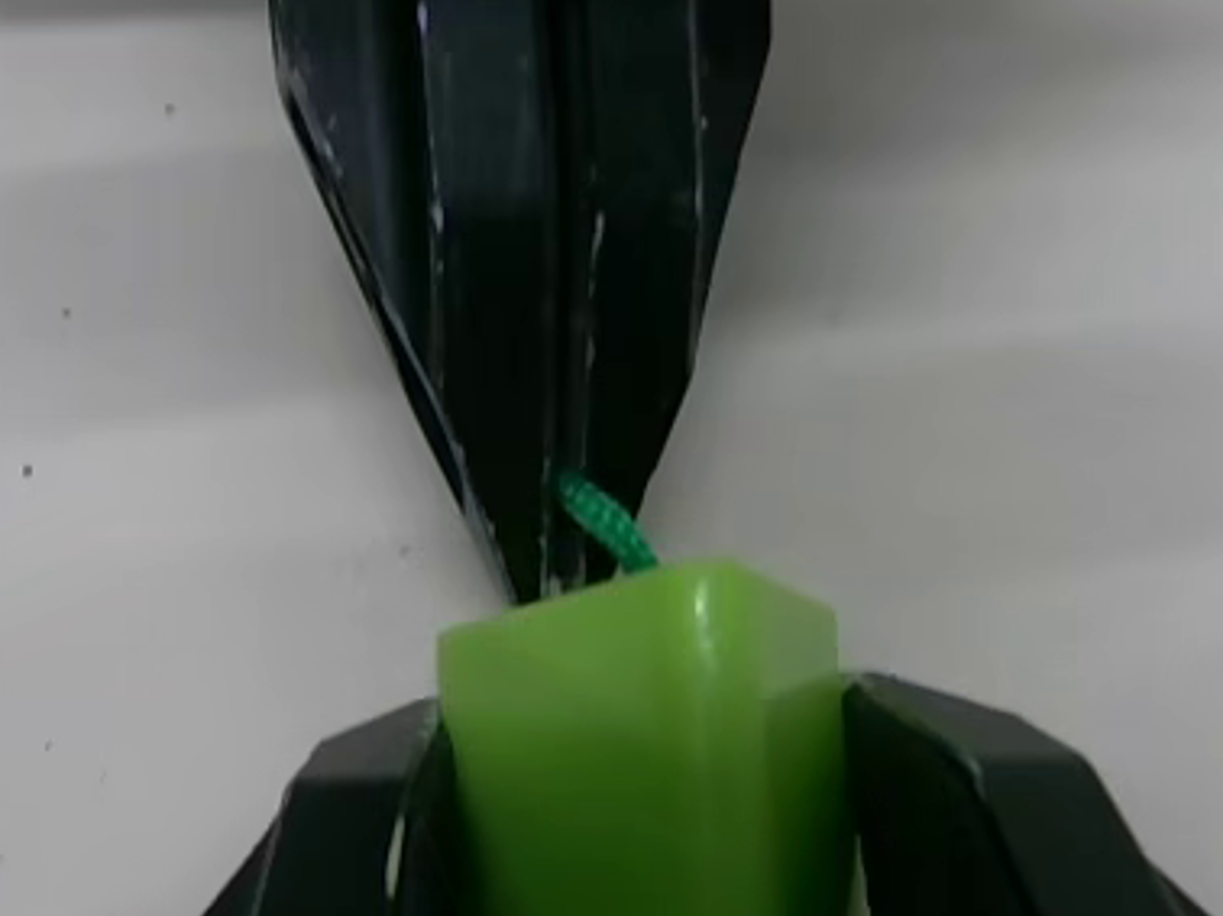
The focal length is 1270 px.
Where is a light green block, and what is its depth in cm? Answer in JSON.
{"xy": [651, 807], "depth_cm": 8.1}
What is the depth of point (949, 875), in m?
0.07
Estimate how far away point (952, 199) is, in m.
0.12
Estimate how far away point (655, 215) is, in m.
0.09
